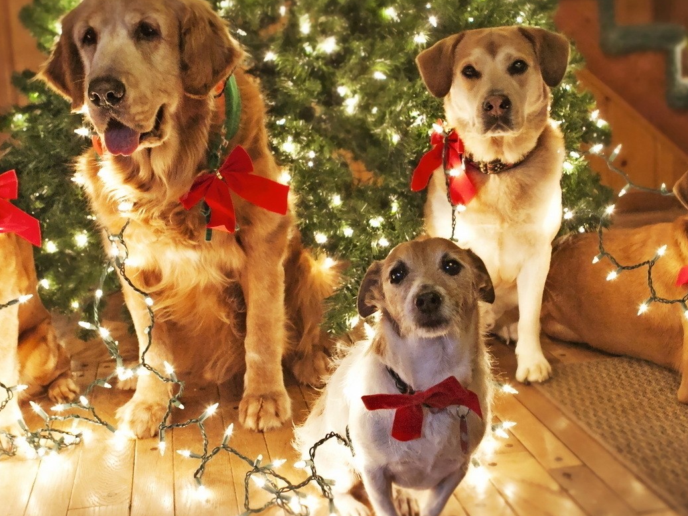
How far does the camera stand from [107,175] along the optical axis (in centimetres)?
252

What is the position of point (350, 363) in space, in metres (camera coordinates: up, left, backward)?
(-0.24, -0.02, -2.09)

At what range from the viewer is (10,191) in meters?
2.48

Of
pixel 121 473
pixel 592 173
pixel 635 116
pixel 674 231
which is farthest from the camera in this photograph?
pixel 635 116

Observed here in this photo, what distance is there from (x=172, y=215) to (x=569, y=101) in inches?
59.1

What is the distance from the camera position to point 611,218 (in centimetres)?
341

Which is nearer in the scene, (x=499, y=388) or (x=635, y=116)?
(x=499, y=388)

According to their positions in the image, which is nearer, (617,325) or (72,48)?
(72,48)

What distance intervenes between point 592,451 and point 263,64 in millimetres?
1668

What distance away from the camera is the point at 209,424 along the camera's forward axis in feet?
8.85

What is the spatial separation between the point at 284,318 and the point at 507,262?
743mm

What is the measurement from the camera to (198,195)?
7.97 ft

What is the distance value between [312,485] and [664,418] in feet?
3.27

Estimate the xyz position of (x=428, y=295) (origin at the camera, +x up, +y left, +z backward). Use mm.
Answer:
(-75, -172, -1805)

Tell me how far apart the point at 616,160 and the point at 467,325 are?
304 cm

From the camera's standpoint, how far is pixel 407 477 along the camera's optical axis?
74.1 inches

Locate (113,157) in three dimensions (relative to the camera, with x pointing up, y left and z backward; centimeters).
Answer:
(28, 65, -251)

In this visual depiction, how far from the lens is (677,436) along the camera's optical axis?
2.35 m

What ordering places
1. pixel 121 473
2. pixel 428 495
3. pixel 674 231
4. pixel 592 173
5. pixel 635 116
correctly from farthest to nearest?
pixel 635 116 > pixel 592 173 > pixel 674 231 > pixel 121 473 > pixel 428 495

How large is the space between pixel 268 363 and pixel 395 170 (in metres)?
0.84

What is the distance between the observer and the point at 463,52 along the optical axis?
8.86ft

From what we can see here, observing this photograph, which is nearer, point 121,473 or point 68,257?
point 121,473

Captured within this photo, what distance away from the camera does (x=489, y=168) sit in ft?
9.25
